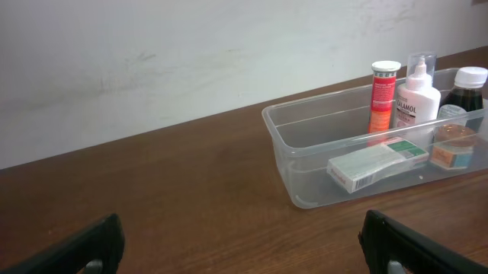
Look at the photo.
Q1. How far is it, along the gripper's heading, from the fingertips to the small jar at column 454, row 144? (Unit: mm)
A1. I'd say 195 mm.

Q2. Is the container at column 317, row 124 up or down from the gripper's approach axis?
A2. It's down in the gripper's frame.

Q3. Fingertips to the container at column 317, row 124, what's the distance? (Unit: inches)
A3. It measures 12.9 in.

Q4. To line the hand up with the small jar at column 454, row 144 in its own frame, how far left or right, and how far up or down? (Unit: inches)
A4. It's 10.1 in to the right and 2.6 in down in the gripper's frame.

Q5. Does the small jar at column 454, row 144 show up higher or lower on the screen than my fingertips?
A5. The small jar at column 454, row 144 is higher in the image.

